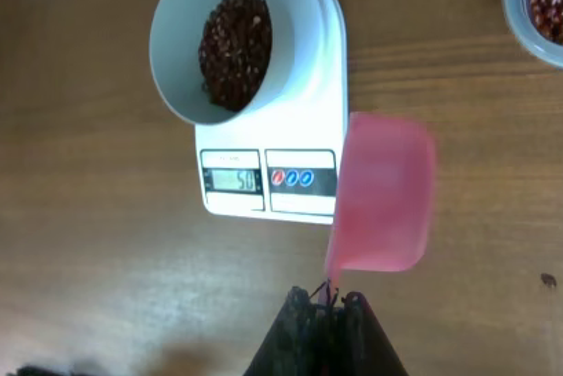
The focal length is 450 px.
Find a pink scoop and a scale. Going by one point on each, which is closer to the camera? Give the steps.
Pink scoop: at (388, 154), depth: about 11.9 cm
Scale: at (270, 150), depth: about 38.3 cm
Comparison: 11.9 < 38.3
Closer to the camera: pink scoop
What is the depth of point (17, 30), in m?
0.59
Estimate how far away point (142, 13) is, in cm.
47.8
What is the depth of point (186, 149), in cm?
45.7
